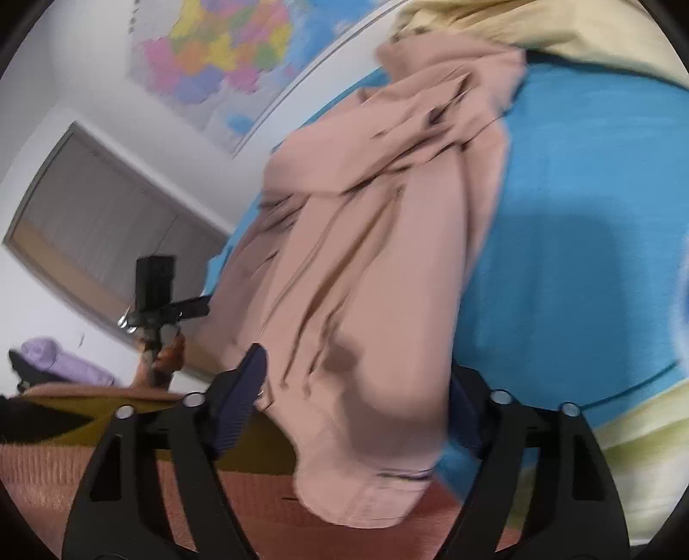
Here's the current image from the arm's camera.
Of the point at 560,311 and the point at 518,202, which sits deeper in the scene?

the point at 518,202

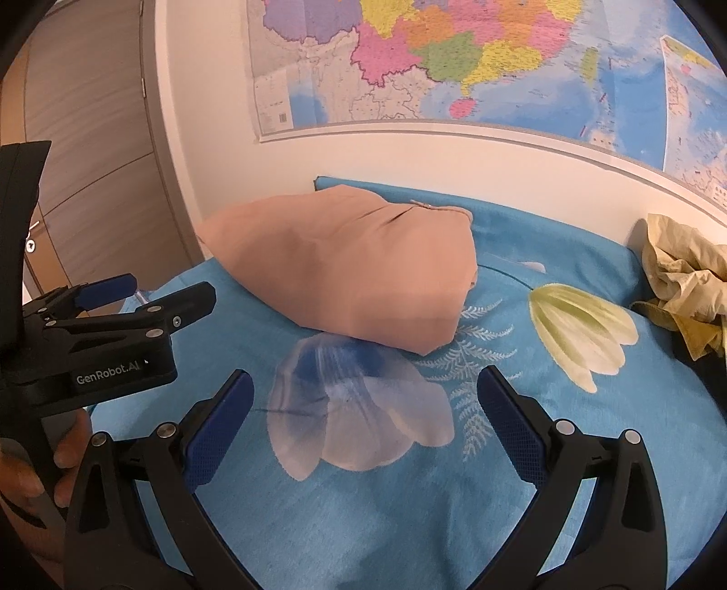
Of the point at 460,77 and the point at 217,195, which sits deeper in the scene?

the point at 217,195

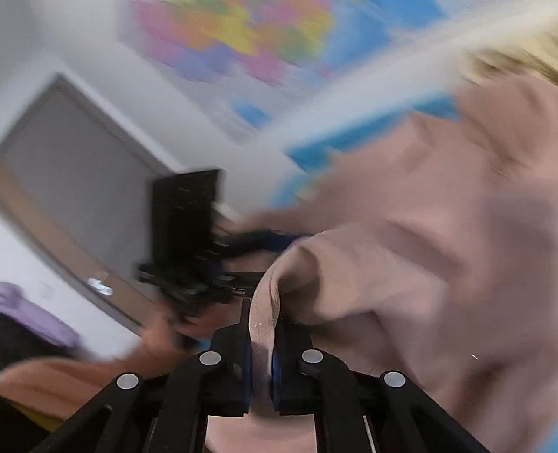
Of the point at 225,409 and the point at 106,279, which sits deeper in the scene?

the point at 106,279

